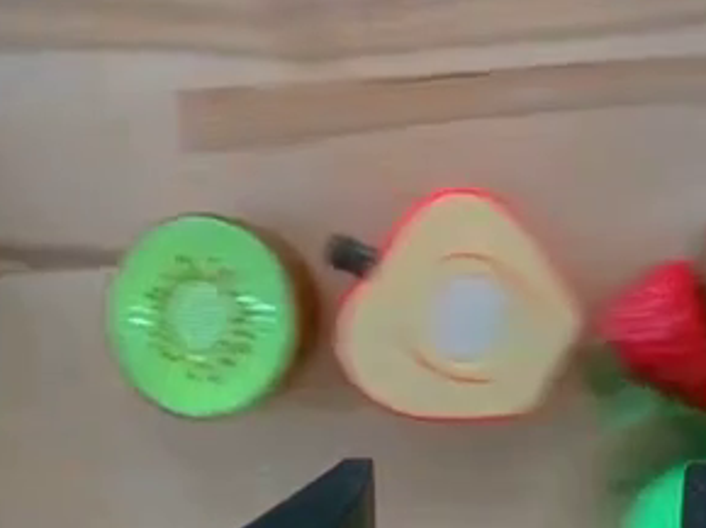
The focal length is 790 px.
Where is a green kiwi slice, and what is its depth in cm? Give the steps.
Position in the image: (203, 290)
Edges: (205, 215), (205, 417)
Span in pixels = 417 - 215 = 202 px
True span ≈ 4.7 cm
Depth = focal length * true span / span in pixels = 790 * 4.7 / 202 = 18.4 cm
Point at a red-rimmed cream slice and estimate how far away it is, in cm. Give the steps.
Position in the image: (458, 319)
Edges: (398, 412), (525, 233)
Span in pixels = sqrt((525 - 398)^2 + (412 - 233)^2) = 219 px
True span ≈ 5.3 cm
Depth = focal length * true span / span in pixels = 790 * 5.3 / 219 = 19.1 cm
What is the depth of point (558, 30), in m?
0.207
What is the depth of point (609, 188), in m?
0.215
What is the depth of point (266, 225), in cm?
21.1
